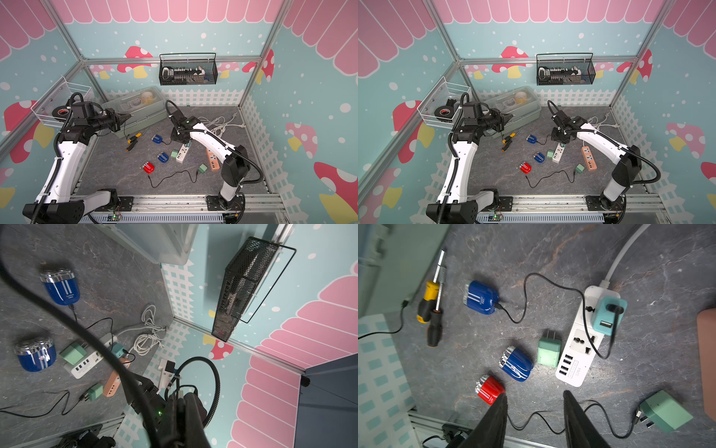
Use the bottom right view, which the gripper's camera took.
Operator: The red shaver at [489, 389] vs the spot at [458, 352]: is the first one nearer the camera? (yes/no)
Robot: Yes
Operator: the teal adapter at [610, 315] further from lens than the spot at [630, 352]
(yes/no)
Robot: No
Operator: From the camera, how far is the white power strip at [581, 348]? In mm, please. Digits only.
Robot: 210
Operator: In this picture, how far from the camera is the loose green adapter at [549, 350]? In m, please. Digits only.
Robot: 0.232
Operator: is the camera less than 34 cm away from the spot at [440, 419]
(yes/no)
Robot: No
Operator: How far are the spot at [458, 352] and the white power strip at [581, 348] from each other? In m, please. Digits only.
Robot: 0.322
